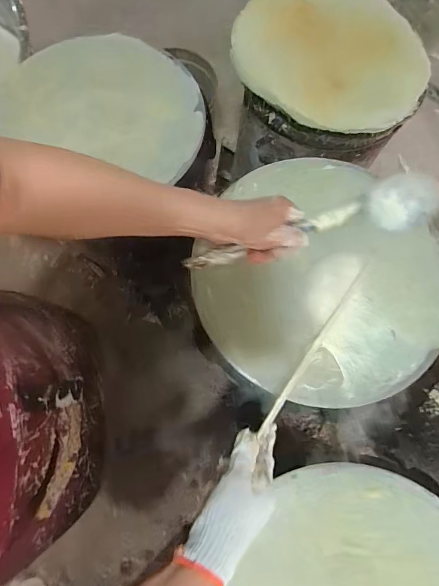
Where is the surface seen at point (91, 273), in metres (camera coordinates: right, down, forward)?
(-0.474, -0.074, 1.373)

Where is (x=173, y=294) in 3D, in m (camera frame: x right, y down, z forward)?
(-0.173, 0.001, 1.392)

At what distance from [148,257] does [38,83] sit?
406 millimetres

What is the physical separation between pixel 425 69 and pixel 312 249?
19.87 inches

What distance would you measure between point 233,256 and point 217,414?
1038mm

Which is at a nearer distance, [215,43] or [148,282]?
[148,282]

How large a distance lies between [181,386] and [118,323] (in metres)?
0.328

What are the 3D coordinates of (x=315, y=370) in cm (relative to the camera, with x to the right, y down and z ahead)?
(13.4, 10.7, 54.8)

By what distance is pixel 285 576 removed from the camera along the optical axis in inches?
19.91

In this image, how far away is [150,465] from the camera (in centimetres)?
131.2

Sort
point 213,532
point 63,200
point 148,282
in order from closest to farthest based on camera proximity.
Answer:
point 63,200, point 213,532, point 148,282

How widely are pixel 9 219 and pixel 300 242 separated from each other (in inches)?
11.81

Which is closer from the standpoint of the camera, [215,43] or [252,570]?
[252,570]

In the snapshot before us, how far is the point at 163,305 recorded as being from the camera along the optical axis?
4.521ft

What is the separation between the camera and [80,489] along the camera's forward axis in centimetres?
62.7

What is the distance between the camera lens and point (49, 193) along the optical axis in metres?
0.323

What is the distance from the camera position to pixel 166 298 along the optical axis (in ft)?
4.539

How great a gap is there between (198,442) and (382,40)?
4.099 ft

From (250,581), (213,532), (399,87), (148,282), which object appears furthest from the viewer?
(148,282)

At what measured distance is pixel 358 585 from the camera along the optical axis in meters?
0.497

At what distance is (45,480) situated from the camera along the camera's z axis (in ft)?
1.503

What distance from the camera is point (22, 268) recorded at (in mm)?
1391

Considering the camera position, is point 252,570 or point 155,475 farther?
point 155,475
